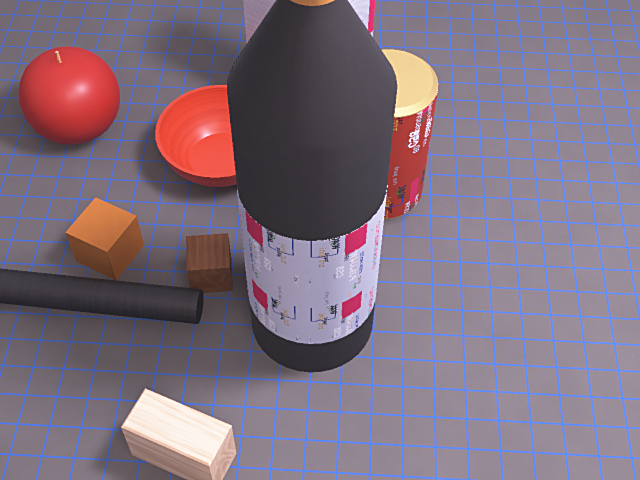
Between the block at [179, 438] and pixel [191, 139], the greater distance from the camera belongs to pixel [191, 139].
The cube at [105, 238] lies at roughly 0.651 m from the camera.
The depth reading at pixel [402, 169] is 0.659 m.
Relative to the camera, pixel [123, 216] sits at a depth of 0.663 m.
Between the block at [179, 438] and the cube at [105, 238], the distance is 0.171 m.
